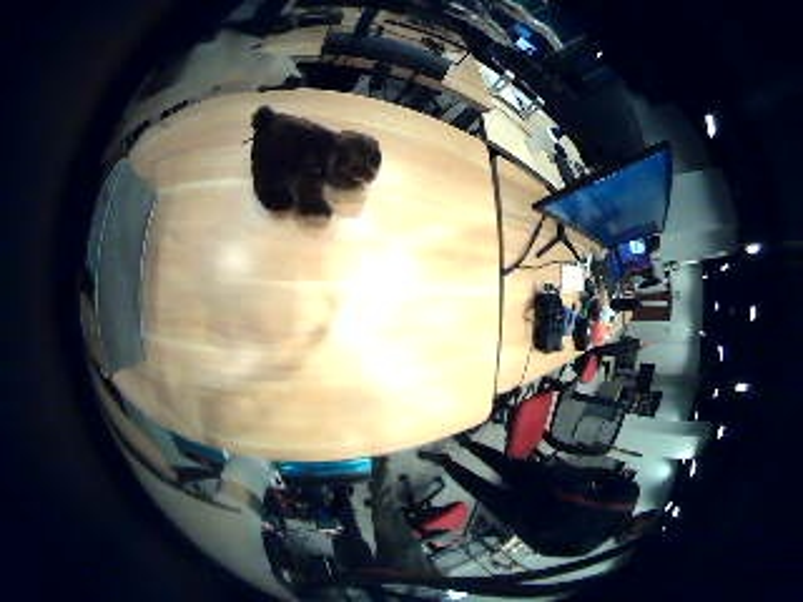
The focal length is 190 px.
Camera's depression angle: 70 deg
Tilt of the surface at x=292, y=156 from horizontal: 58 deg
